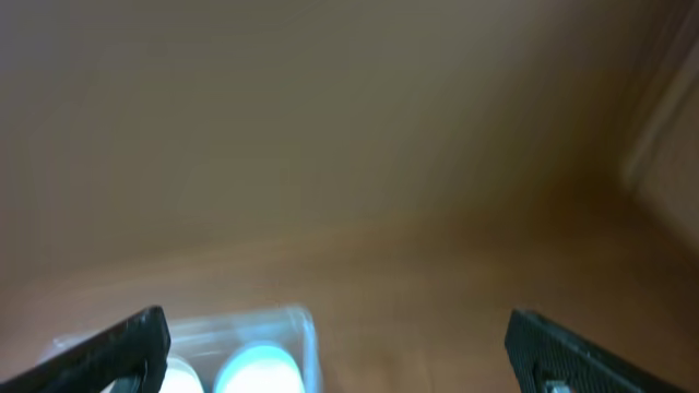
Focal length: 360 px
Query: What margin of depth does point (189, 272) have over point (489, 28)?
(A) 22.0 centimeters
(B) 37.8 centimeters
(C) 65.1 centimeters
(D) 112.1 centimeters
Result: (A)
Query: Roughly how far is point (665, 155) from the container at (296, 321) in the actual scene?
(A) 70.2 centimeters
(B) 141.1 centimeters
Result: (A)
Query: Could you estimate how far the container at (296, 321) is from the camera?
(A) 511.7 centimeters
(B) 122.6 centimeters
(C) 60.0 centimeters
(D) 250.4 centimeters
Result: (C)
Query: Estimate how far from the lens point (354, 164) is.
(A) 101.8 centimeters
(B) 161.8 centimeters
(C) 64.1 centimeters
(D) 257.0 centimeters
Result: (C)
Query: What is the distance between the camera and point (291, 271)?
(A) 67.5 centimeters
(B) 141.5 centimeters
Result: (A)
Query: Checking: how far is point (204, 297) from my camera right now?
(A) 17.2 centimeters
(B) 130.5 centimeters
(C) 33.7 centimeters
(D) 66.4 centimeters
Result: (D)
